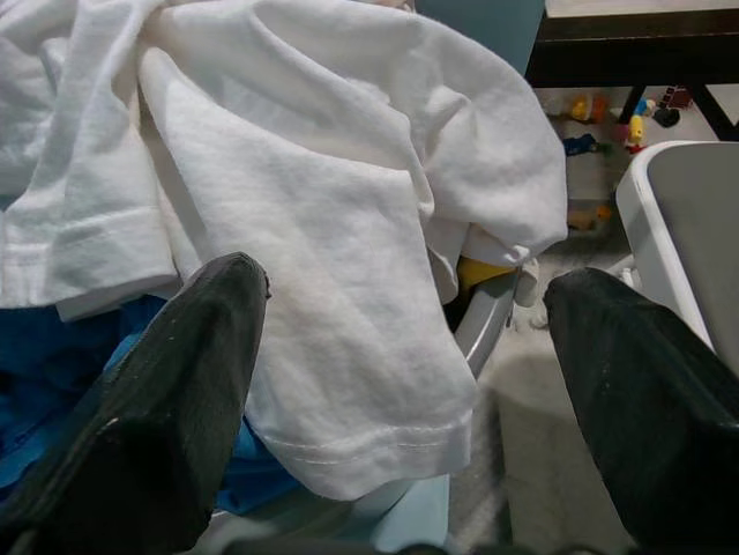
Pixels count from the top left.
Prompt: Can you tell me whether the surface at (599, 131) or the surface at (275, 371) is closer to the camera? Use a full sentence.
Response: Of the surface at (599, 131) and the surface at (275, 371), the one in front from the camera's view is the surface at (275, 371).

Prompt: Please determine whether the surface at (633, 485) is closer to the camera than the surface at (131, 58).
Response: yes

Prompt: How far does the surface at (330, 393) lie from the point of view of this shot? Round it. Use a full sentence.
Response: The estimated depth of the surface at (330, 393) from the camera is 13 centimeters.

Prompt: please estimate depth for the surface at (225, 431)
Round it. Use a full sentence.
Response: From the lens, the surface at (225, 431) is about 8 centimeters away.

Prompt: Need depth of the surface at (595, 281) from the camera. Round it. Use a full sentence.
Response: The surface at (595, 281) has a depth from the camera of 9 centimeters.

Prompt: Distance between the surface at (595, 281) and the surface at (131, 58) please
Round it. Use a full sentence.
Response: The estimated distance from the surface at (131, 58) to the surface at (595, 281) is 13 centimeters.

